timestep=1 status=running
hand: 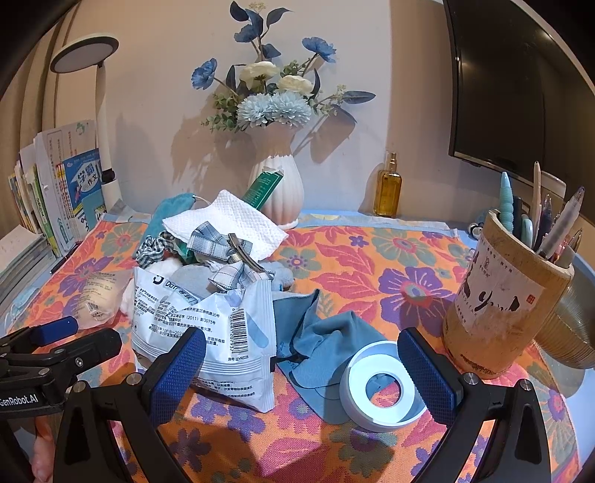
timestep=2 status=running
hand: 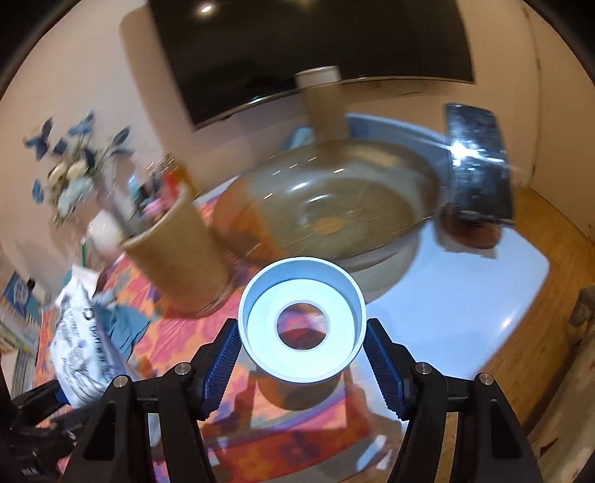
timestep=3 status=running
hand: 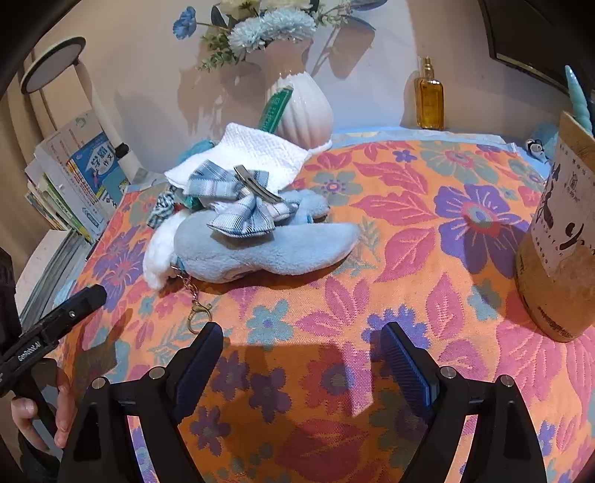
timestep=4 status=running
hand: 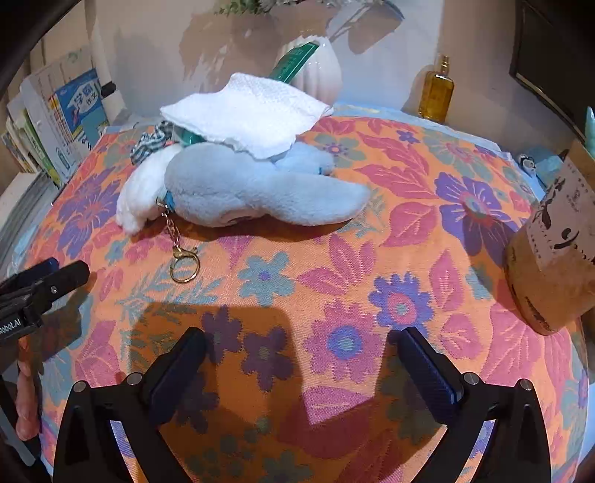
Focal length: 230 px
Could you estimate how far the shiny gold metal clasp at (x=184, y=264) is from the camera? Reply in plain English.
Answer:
The shiny gold metal clasp at (x=184, y=264) appears at a camera distance of 5.4 in.
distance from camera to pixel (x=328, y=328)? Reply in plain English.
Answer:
The scene depth at pixel (x=328, y=328) is 4.5 in.
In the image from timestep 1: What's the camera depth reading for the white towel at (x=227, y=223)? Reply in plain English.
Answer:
The camera sees the white towel at (x=227, y=223) at a depth of 9.5 in.
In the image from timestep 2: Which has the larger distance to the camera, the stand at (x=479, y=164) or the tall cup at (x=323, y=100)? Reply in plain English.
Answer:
Between the stand at (x=479, y=164) and the tall cup at (x=323, y=100), the object deeper in the scene is the tall cup.
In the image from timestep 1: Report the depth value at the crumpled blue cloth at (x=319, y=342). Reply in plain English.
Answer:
In camera coordinates, the crumpled blue cloth at (x=319, y=342) has a depth of 6.8 in.
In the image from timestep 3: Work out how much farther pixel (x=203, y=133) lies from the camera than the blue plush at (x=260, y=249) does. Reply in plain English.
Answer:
The offset in depth of pixel (x=203, y=133) relative to the blue plush at (x=260, y=249) is 10.0 in.
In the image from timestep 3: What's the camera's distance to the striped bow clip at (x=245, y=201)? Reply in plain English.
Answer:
The camera is separated from the striped bow clip at (x=245, y=201) by 5.6 in.
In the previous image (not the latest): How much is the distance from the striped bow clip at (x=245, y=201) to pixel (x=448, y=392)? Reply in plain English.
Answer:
The Euclidean distance from the striped bow clip at (x=245, y=201) to pixel (x=448, y=392) measures 5.8 in.
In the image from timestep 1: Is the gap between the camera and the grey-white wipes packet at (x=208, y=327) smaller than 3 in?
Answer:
No
